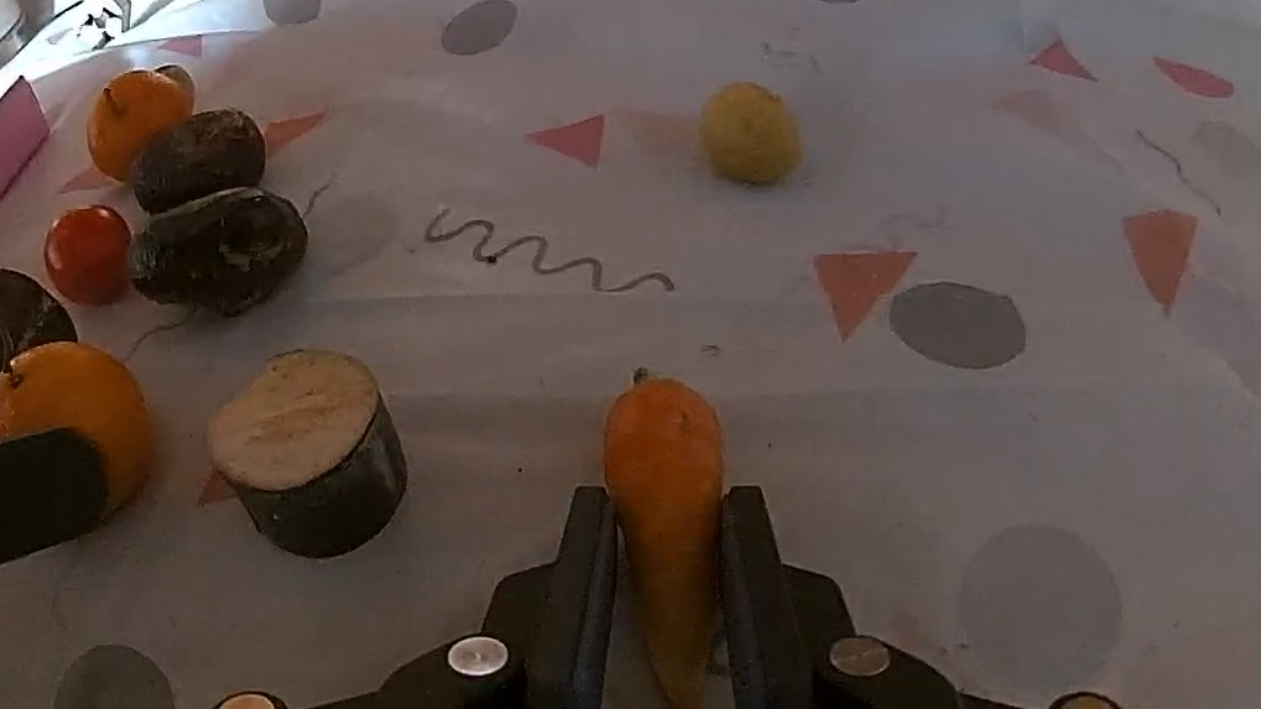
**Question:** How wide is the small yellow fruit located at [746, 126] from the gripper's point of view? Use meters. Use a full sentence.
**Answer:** The physical width of the small yellow fruit located at [746, 126] comes out to 0.026 m.

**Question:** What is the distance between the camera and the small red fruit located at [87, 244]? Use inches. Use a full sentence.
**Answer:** The z-distance from the camera to the small red fruit located at [87, 244] is 6.6 in.

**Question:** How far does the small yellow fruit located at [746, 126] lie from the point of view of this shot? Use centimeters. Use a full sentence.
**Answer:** The range from the camera to the small yellow fruit located at [746, 126] is 19.3 cm.

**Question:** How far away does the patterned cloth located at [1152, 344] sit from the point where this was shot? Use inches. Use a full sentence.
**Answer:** The depth of the patterned cloth located at [1152, 344] is 6.0 in.

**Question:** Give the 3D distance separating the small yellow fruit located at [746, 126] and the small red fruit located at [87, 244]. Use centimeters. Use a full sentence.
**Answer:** The distance from the small yellow fruit located at [746, 126] to the small red fruit located at [87, 244] is 18.7 cm.

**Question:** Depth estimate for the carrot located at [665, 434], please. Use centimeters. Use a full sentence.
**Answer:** Measured from the camera, the carrot located at [665, 434] is 12.3 cm away.

